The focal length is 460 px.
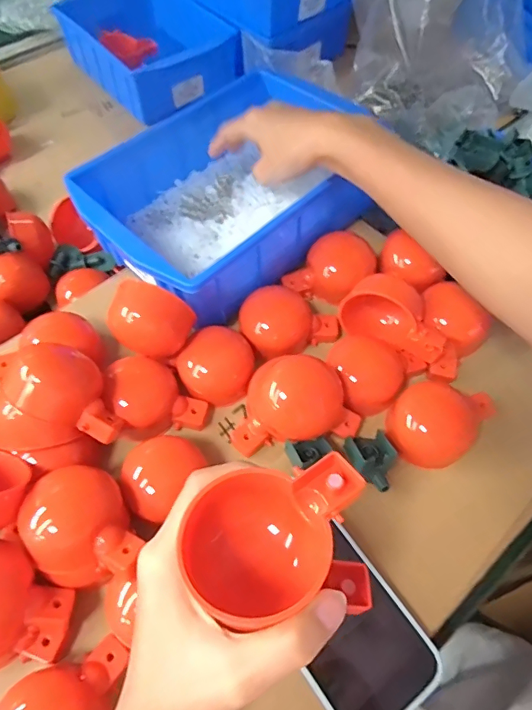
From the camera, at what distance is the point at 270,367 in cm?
33.9

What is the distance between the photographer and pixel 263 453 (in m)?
0.35

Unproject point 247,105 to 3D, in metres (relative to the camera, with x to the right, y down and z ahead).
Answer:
(-0.020, -0.253, 0.481)

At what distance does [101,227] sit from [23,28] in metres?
0.63

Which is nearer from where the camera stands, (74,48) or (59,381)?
(59,381)

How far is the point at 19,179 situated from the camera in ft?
1.97

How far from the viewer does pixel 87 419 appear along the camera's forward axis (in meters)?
0.31

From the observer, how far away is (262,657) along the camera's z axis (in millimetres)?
172

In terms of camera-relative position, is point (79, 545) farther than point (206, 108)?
No

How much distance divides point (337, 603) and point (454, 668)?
36.8 cm

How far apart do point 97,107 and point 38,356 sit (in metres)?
0.53

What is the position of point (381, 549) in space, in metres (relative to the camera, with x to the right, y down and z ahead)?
(0.080, 0.136, 0.321)

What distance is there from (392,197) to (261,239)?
0.10m

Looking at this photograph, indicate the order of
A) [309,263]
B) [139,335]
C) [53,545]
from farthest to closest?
[309,263] > [139,335] > [53,545]

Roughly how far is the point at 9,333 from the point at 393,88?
564 mm

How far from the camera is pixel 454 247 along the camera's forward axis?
0.955ft

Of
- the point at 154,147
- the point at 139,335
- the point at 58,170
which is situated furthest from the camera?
the point at 58,170

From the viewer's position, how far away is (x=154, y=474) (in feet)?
1.04

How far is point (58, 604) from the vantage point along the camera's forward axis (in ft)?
0.89

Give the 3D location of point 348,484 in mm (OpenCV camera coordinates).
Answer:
(38, 60, 212)

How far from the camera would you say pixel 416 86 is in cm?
62.3

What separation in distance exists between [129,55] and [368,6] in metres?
0.35

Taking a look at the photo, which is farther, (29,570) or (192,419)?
(192,419)
